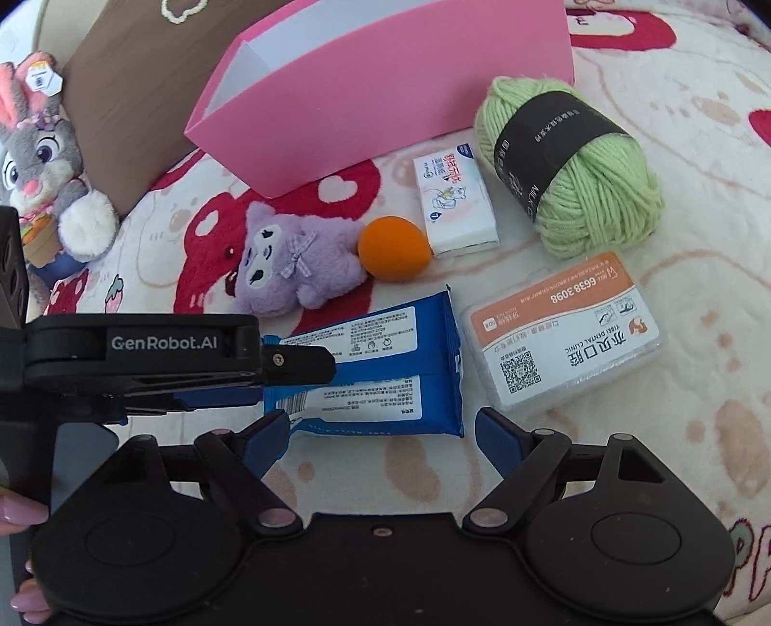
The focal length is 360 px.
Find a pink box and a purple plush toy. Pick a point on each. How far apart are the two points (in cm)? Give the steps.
Pink box: pixel (327, 85), depth ~ 19.6 cm
Purple plush toy: pixel (295, 259), depth ~ 22.3 cm
Offset across the image ~ 12.0 cm
Depth offset = 22.3 - 19.6 = 2.7 cm
Distance = sqrt(offset across the image**2 + depth offset**2) = sqrt(12.0**2 + 2.7**2) = 12.3 cm
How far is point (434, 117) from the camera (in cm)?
22.9
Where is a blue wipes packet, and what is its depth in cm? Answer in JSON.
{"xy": [397, 379], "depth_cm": 18.1}
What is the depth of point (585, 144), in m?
0.124
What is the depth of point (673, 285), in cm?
14.4
